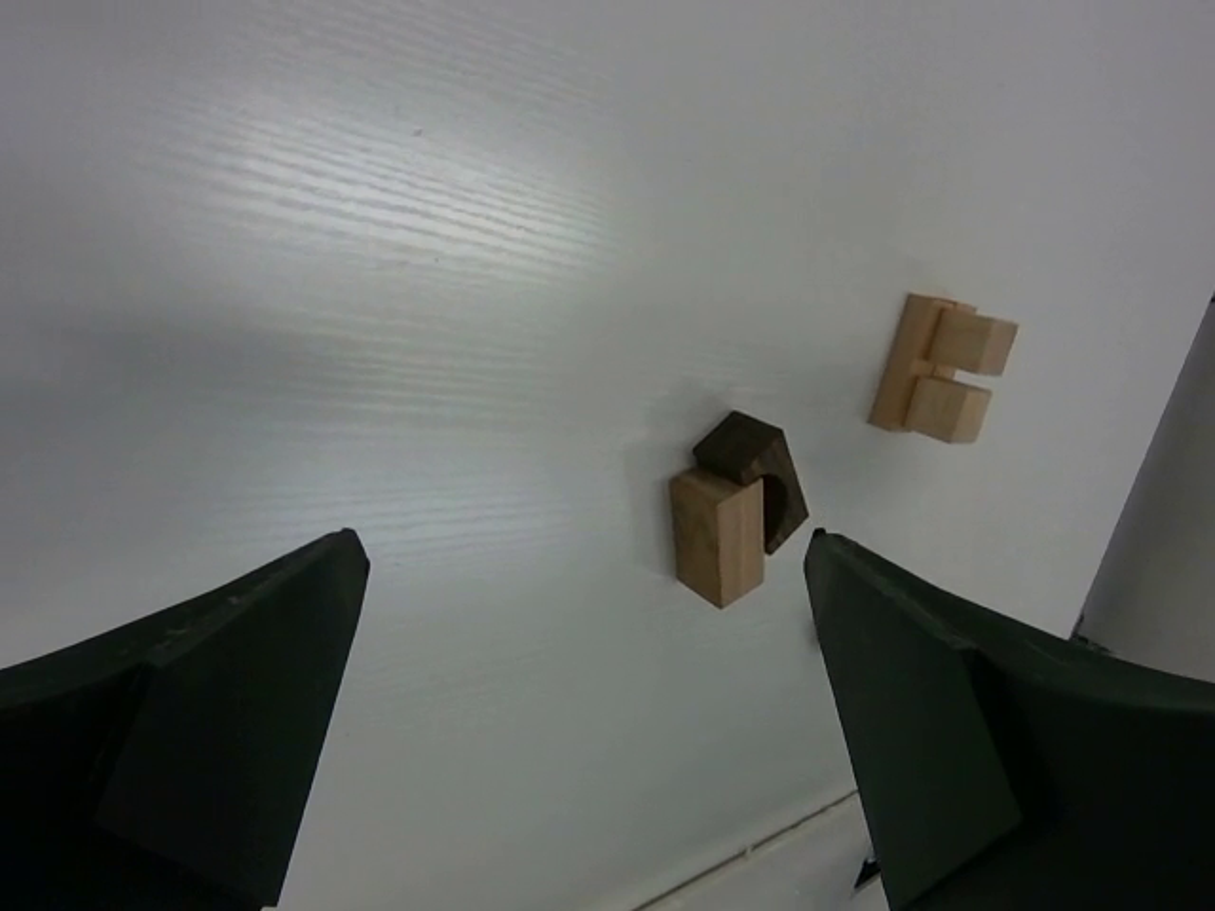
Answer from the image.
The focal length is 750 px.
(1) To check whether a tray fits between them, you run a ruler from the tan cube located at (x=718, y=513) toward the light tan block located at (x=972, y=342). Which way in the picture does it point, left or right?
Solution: right
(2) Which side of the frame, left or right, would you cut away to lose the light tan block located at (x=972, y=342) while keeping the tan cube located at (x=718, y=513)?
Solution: right
